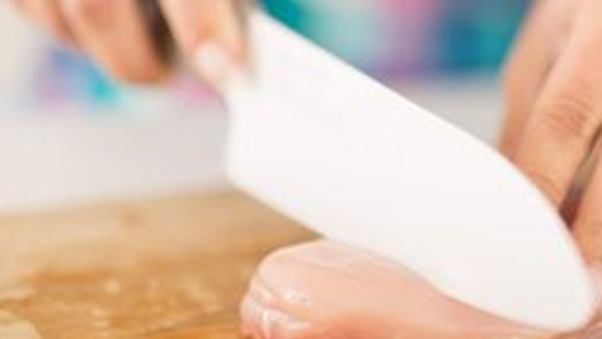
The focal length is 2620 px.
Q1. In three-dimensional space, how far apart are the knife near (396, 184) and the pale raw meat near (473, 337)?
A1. Roughly 5.5 centimeters in a straight line.

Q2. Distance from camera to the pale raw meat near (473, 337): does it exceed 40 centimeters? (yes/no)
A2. Yes

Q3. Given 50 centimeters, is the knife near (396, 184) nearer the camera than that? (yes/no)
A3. No

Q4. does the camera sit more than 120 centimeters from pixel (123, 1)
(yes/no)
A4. No

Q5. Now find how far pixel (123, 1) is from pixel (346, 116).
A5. My estimate is 9.9 centimeters.

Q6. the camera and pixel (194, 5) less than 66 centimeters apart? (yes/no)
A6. No

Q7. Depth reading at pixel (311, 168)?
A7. Roughly 83.3 centimeters.

